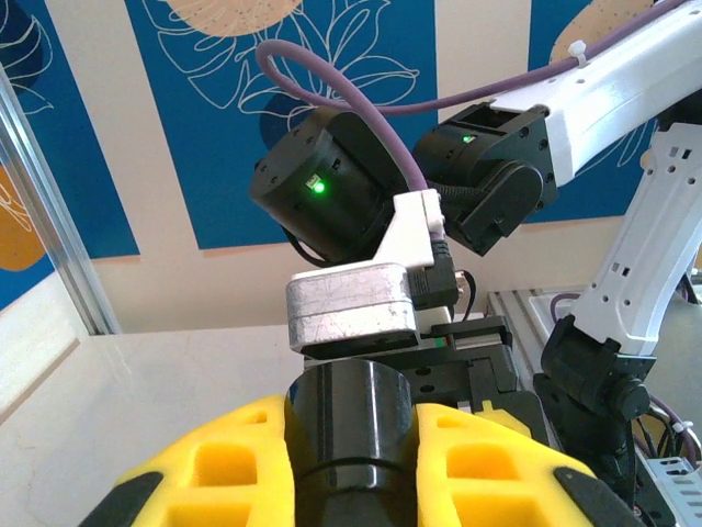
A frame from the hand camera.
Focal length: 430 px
Q: How distant is the spot at [169, 422] from the spot at [68, 381]? Answer in centimetres. Tell me briefly.
A: It's about 22.7 centimeters.
Q: which one is more distant the spot at [68, 381] or the spot at [610, 257]
Tell me briefly.
A: The spot at [68, 381], I'd say.
Q: For this image, determine the depth of the spot at [427, 69]. Answer in centimetres. Tell me briefly.
A: The depth is 59.6 centimeters.
Q: What's the depth to the spot at [371, 503]? Answer in centimetres. Tell me briefly.
A: 6.3 centimeters or so.
Q: What's the depth to the spot at [185, 41]? Answer in centimetres. Tell me briefly.
A: The camera is 60.0 centimeters from the spot at [185, 41].
